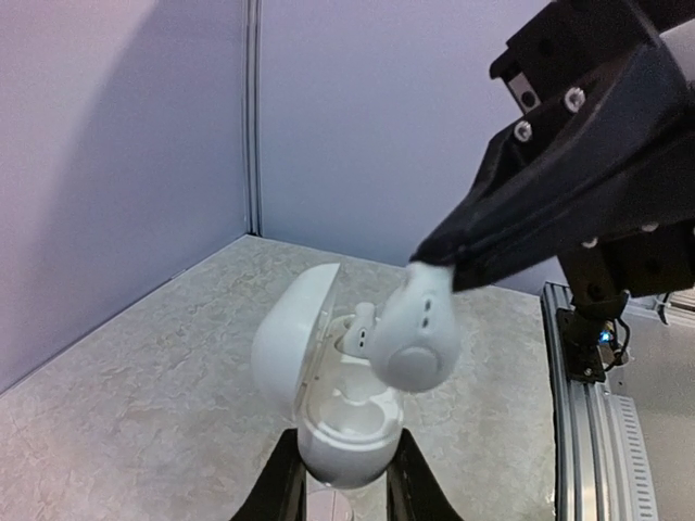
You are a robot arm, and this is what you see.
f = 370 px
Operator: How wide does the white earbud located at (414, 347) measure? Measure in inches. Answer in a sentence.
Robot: The span of the white earbud located at (414, 347) from edge to edge is 0.6 inches.
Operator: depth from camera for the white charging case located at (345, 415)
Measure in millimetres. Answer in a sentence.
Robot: Seen from the camera, the white charging case located at (345, 415) lies at a depth of 75 millimetres.
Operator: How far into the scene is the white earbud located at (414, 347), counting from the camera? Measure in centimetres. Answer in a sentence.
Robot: The white earbud located at (414, 347) is at a depth of 6.0 centimetres.
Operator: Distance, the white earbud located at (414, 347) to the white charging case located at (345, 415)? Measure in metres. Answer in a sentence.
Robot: The white earbud located at (414, 347) and the white charging case located at (345, 415) are 0.027 metres apart.
